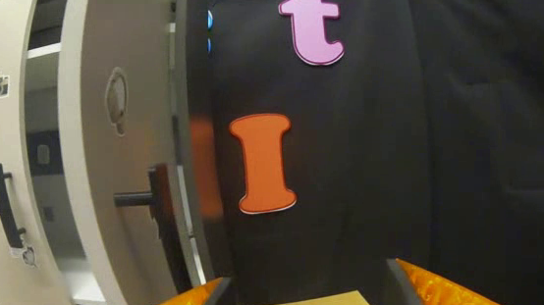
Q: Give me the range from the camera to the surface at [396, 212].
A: 1043 mm.
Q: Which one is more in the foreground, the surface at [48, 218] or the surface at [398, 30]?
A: The surface at [48, 218].
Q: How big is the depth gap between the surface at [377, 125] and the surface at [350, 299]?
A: 261 mm.
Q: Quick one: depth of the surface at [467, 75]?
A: 895 mm.
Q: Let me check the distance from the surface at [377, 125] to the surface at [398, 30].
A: 432 mm.
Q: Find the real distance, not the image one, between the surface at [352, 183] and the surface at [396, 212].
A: 223 mm.
